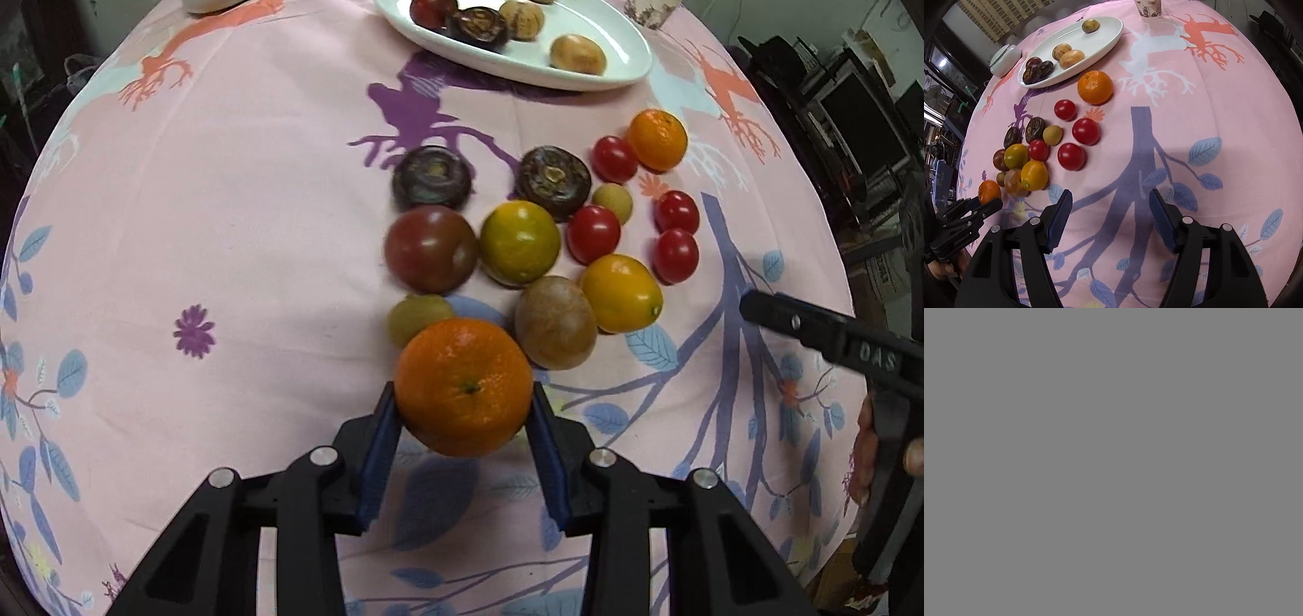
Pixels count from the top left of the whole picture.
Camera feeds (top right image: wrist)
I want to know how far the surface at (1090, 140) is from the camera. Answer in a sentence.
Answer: The distance between the lens and the surface at (1090, 140) is 16.1 cm.
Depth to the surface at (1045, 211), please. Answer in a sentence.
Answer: The surface at (1045, 211) sits 8.4 cm from the camera.
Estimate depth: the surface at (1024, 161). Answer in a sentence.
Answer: Looking through the camera, the surface at (1024, 161) is about 18.8 cm away.
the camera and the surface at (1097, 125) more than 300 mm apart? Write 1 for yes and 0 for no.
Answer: 0
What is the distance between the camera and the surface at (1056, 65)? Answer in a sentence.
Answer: The camera is separated from the surface at (1056, 65) by 24.8 cm.
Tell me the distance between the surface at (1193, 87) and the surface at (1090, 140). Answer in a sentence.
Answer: The actual distance between the surface at (1193, 87) and the surface at (1090, 140) is close to 14.9 cm.
